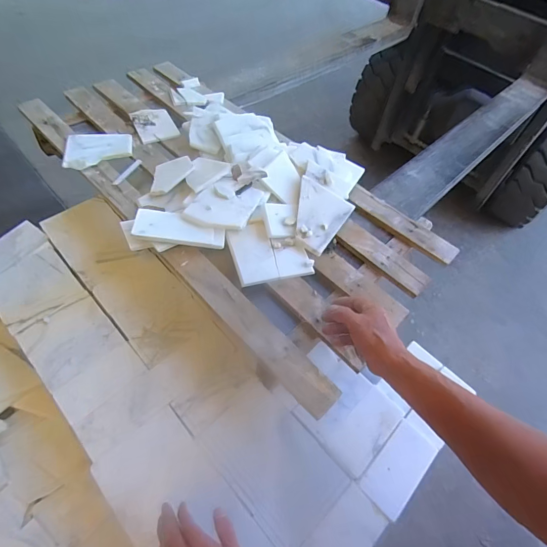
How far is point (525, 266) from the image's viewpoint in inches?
79.90

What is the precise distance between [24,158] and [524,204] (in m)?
2.897

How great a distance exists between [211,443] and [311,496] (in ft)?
0.608

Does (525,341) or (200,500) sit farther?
(525,341)

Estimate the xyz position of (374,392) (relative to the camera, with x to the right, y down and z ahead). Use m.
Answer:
(0.193, 0.229, 0.677)

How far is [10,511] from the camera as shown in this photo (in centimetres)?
64.0

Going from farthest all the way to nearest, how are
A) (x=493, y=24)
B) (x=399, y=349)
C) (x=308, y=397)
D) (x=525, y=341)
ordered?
(x=525, y=341) > (x=493, y=24) > (x=308, y=397) > (x=399, y=349)

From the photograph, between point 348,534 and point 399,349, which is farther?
point 348,534

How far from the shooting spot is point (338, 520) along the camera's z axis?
0.560 meters

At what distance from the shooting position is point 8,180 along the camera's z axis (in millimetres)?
2020

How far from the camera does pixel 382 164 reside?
7.890 feet

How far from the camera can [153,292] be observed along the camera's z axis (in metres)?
0.753

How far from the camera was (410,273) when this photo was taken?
2.293ft

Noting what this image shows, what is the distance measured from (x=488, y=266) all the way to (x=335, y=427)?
172.7 centimetres

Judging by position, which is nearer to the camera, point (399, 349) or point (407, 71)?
point (399, 349)

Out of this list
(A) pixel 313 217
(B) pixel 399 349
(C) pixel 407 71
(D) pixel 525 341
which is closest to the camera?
(B) pixel 399 349

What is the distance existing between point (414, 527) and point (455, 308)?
98.3 cm

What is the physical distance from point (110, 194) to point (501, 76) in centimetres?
191.7

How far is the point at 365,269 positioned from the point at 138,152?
23.58 inches

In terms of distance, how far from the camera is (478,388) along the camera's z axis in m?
1.571

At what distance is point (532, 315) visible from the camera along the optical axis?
1.803m

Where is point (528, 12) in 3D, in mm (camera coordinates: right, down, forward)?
(1046, -1072, 1450)

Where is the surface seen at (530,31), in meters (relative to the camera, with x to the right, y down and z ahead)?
(1.028, -0.967, 1.415)
